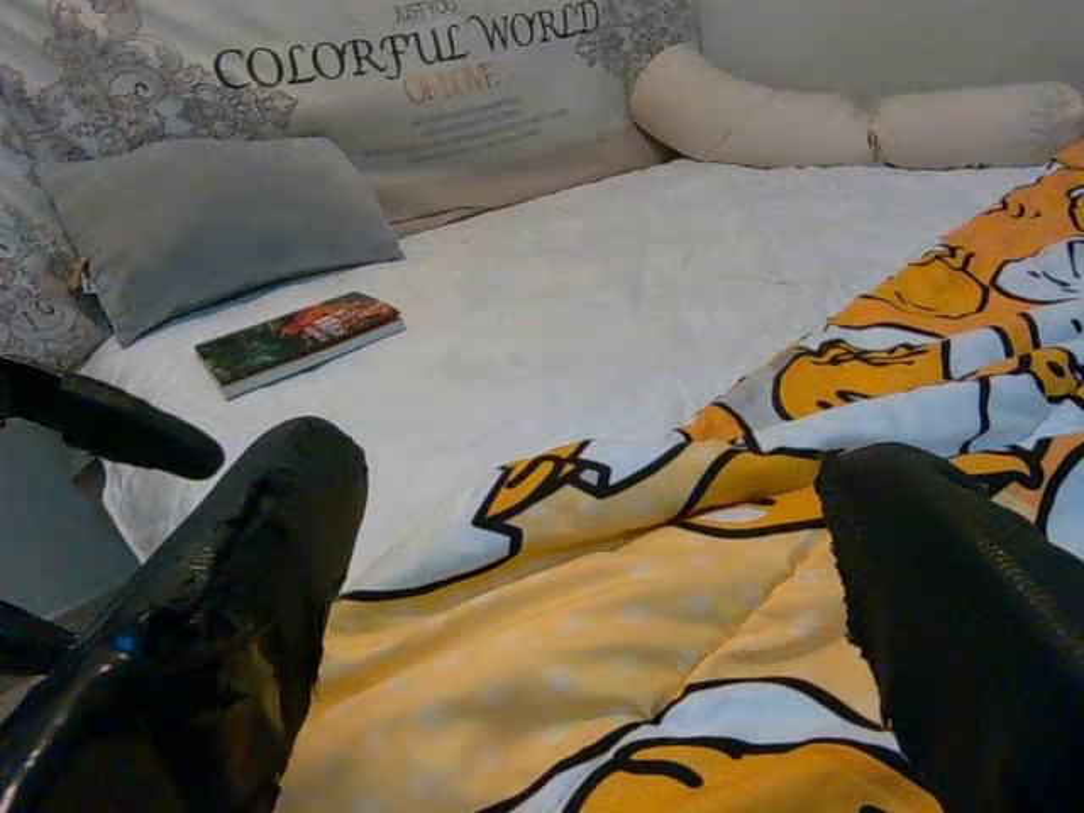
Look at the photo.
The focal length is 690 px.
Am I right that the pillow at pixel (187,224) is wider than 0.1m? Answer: Yes.
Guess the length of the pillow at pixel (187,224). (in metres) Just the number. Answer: 0.365
